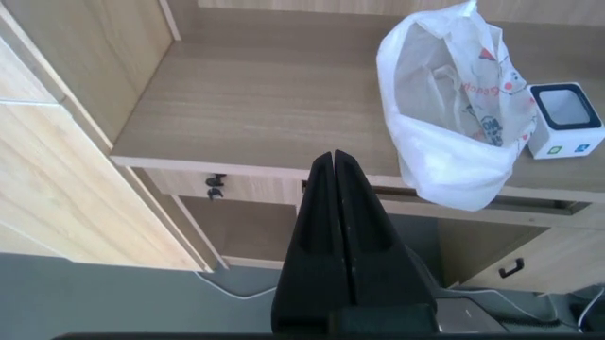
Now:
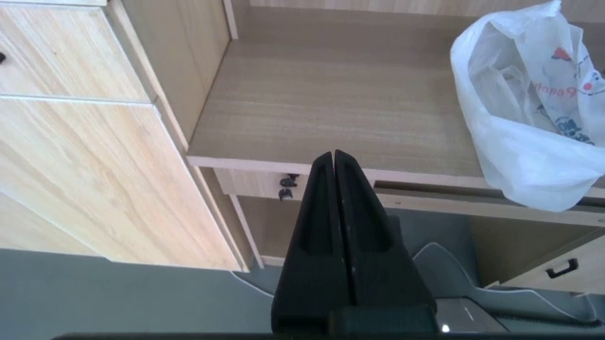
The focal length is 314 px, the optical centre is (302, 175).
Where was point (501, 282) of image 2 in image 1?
[461, 283]
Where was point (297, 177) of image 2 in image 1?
[223, 176]
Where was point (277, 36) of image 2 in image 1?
[220, 37]
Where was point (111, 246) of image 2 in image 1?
[69, 246]
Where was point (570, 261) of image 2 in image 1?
[517, 260]
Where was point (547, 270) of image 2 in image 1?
[499, 270]
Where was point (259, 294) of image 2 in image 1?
[222, 294]
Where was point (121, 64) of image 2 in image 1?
[15, 64]
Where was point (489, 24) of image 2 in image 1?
[415, 24]
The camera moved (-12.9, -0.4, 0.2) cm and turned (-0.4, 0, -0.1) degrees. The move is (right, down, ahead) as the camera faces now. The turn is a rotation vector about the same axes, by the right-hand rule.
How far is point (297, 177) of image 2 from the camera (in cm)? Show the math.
In image 1: (223, 176)
Lens distortion: small
With the camera's turn undone = (223, 176) rotated by (0.4, 0, 0.1) degrees = (223, 174)
Disparity in x = 223 − 297 = -74 px
Pixels from centre = 223 − 302 = -79 px
Depth = (focal length × move right − pixels from centre × move ahead) ÷ disparity = (314 × (-12.9) − (-79) × 0.2) ÷ (-74) = (-4050.6 − (-15.8)) ÷ (-74) = -4034.8 ÷ (-74) = 54.5 cm
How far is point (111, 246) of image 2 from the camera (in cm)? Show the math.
In image 1: (69, 246)
Lens distortion: small
With the camera's turn undone = (69, 246) rotated by (0.4, 0, 0.1) degrees = (69, 243)
Disparity in x = 69 − 111 = -42 px
Pixels from centre = 69 − 302 = -233 px
Depth = (focal length × move right − pixels from centre × move ahead) ÷ disparity = (314 × (-12.9) − (-233) × 0.2) ÷ (-42) = (-4050.6 − (-46.6)) ÷ (-42) = -4004 ÷ (-42) = 95.3 cm
